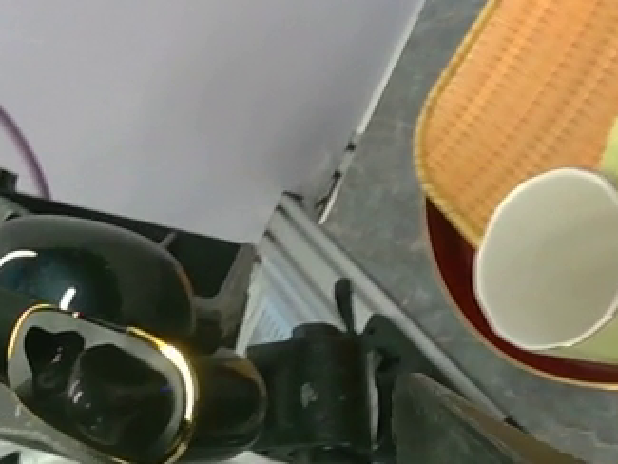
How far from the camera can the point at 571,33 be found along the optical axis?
49.9 cm

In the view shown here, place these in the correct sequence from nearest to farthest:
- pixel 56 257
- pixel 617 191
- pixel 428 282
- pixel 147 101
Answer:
pixel 56 257 < pixel 617 191 < pixel 428 282 < pixel 147 101

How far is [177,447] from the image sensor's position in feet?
0.40

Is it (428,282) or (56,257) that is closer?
(56,257)

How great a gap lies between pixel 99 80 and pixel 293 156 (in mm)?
213

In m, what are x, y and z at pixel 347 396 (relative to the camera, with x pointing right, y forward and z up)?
(0.022, 0.442, -0.098)

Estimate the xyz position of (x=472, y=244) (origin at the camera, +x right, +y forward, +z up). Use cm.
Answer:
(11.0, 53.2, -0.9)

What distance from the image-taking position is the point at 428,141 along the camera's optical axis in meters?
0.56

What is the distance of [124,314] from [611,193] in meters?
0.27

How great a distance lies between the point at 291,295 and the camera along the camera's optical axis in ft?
2.35

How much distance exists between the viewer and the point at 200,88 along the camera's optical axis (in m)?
0.69

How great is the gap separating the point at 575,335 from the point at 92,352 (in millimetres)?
255

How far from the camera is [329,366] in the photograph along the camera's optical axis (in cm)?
44.7

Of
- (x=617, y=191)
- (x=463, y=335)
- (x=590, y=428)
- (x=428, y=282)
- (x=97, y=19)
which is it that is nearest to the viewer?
(x=617, y=191)

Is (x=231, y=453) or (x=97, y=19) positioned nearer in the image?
(x=231, y=453)

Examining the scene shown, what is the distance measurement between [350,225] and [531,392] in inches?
9.55

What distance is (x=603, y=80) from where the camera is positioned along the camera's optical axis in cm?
47.6

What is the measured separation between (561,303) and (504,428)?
260mm

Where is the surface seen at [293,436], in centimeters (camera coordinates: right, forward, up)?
(-0.9, 43.2, -12.0)

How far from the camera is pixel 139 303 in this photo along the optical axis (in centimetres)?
11.6

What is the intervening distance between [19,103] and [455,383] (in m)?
0.42

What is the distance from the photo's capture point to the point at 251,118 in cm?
72.3

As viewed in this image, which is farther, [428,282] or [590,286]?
[428,282]
